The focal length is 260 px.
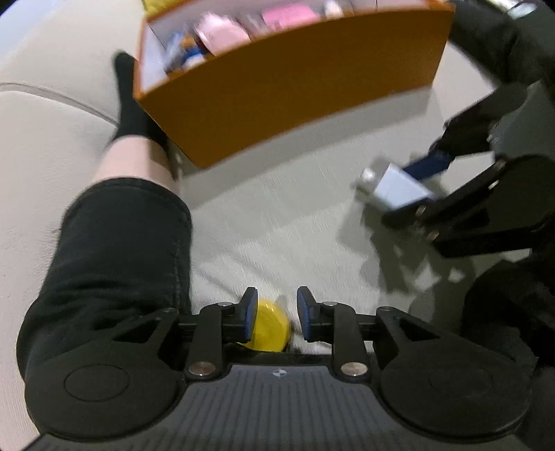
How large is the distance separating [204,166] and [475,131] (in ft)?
0.799

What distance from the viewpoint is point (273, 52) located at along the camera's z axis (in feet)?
0.499

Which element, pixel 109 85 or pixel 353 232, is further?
pixel 109 85

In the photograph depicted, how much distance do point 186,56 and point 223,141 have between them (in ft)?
0.393

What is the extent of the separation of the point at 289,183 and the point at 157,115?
0.131 metres

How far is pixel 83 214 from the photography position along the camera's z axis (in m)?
0.172

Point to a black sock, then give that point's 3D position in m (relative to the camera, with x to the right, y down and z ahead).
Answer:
[128,101], at (-0.213, -0.196, 0.292)

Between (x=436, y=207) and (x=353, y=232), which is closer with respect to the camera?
(x=436, y=207)

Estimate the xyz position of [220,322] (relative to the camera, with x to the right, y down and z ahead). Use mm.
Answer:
(-21, 30, 90)

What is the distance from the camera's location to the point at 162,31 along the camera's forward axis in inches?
9.23

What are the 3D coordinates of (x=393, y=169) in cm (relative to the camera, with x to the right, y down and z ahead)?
(8.4, -4.9, 17.0)

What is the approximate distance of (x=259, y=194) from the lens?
0.796 ft

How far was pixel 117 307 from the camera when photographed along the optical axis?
0.460ft

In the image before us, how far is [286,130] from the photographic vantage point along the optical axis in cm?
24.9

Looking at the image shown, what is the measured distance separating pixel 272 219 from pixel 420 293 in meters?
0.144

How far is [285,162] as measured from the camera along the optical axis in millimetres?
245

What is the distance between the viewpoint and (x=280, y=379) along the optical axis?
0.058m
